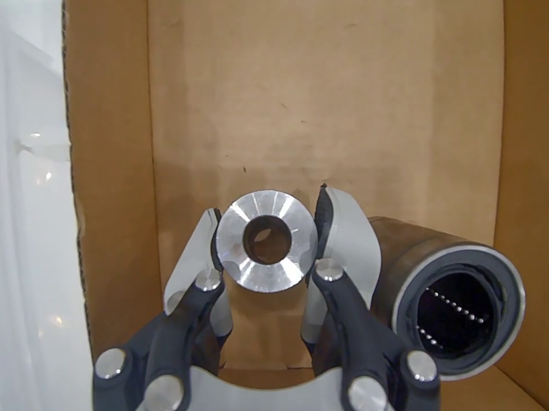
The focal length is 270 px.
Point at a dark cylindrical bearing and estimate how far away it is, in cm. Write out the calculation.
Pixel: (447, 292)
Edge pixels: (377, 287), (519, 327)
Size in pixels = √((519 - 377)² + (327 - 287)²) = 148 px
True size ≈ 5.4 cm
Depth = focal length · true size / size in pixels = 270 · 5.4 / 148 = 9.9 cm
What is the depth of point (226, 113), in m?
0.147
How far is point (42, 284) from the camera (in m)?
0.159
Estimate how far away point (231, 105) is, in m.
0.147
